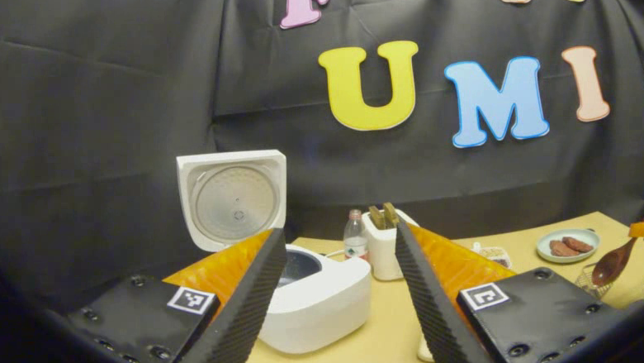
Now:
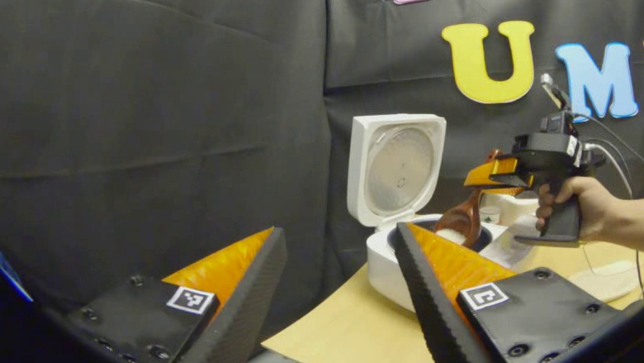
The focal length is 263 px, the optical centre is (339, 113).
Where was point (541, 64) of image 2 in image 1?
[428, 86]
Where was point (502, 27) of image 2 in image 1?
[382, 49]
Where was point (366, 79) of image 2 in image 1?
[248, 107]
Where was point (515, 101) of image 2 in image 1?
[395, 127]
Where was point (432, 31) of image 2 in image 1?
[310, 56]
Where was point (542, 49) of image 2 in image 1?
[429, 69]
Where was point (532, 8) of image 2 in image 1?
[423, 25]
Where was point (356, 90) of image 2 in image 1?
[240, 118]
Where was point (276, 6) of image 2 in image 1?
[163, 37]
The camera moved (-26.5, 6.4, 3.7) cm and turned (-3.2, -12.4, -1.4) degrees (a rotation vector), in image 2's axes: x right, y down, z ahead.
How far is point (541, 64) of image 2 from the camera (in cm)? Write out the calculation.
Same point in image 1: (428, 86)
Lens distortion: too large to triangulate
Depth ≈ 77.1 cm
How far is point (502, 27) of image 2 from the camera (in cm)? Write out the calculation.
Same point in image 1: (382, 49)
Lens distortion: too large to triangulate
Depth ≈ 83.3 cm
